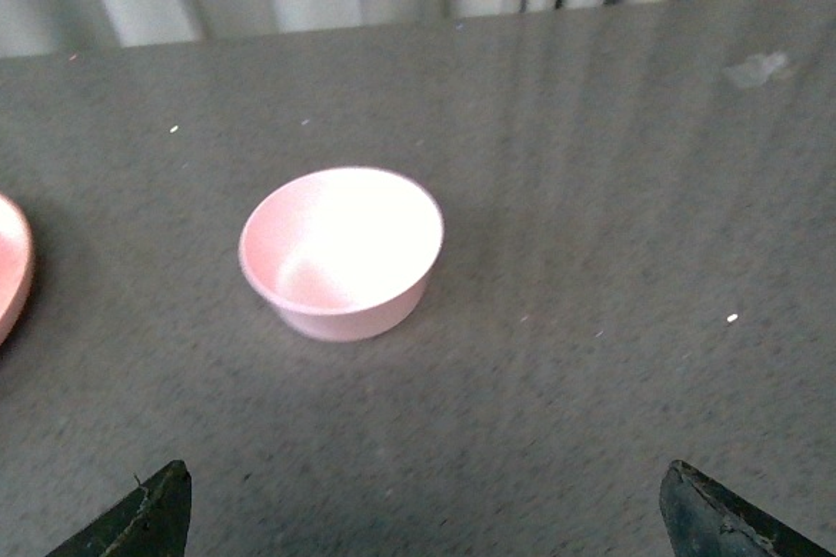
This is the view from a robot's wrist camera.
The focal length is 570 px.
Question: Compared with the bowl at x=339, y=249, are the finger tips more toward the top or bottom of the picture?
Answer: The finger tips are closer to the bottom edge than the bowl at x=339, y=249.

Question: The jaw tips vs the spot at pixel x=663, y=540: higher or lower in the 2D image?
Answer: In the 2D image, the jaw tips appear higher than the spot at pixel x=663, y=540.

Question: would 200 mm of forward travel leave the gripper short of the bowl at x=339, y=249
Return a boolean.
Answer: True

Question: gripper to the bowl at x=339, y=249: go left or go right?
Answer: For the bowl at x=339, y=249, it's left.

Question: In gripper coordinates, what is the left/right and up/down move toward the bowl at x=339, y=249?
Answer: Move 36 mm to the left and 66 mm down.

